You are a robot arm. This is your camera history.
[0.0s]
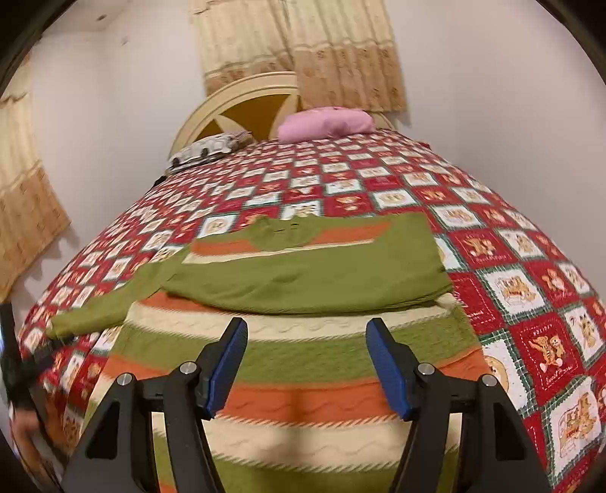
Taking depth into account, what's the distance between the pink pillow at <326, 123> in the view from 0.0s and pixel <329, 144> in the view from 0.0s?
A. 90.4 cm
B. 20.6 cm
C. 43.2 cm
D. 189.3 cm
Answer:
B
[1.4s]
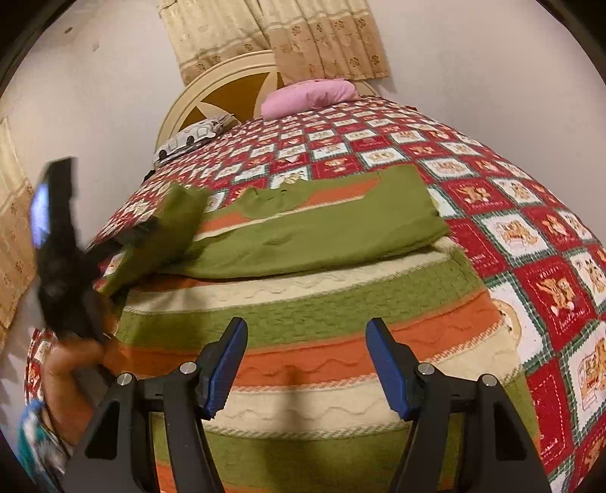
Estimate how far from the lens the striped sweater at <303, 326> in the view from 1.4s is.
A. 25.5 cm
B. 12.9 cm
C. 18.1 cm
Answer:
C
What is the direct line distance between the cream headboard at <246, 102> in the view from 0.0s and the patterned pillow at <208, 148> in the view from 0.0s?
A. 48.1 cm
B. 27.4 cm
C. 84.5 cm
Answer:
A
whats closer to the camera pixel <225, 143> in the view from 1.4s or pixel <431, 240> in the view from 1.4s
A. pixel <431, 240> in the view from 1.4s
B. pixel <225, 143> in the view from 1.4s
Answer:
A
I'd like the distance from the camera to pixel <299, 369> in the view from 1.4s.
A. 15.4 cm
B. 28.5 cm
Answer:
A
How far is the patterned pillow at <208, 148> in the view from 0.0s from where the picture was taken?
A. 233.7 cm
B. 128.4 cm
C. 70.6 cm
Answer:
B
